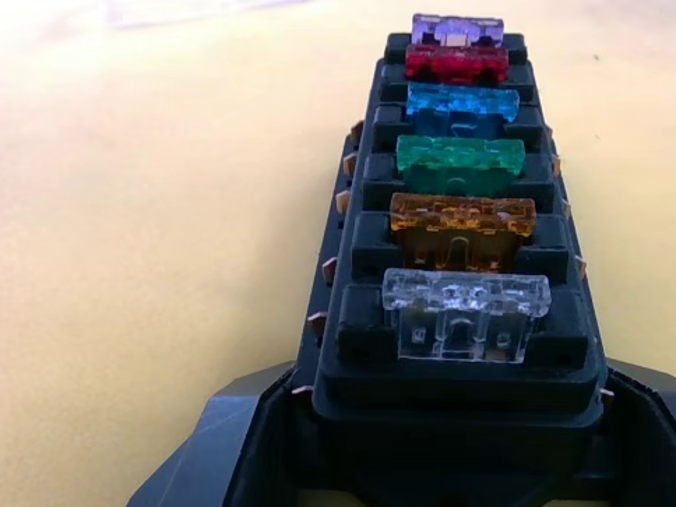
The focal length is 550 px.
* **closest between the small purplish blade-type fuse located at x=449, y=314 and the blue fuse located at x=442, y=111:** the small purplish blade-type fuse
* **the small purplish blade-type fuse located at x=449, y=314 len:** 21 millimeters
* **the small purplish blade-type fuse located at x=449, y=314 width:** 12 millimeters
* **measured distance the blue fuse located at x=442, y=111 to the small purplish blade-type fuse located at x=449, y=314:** 59 millimeters
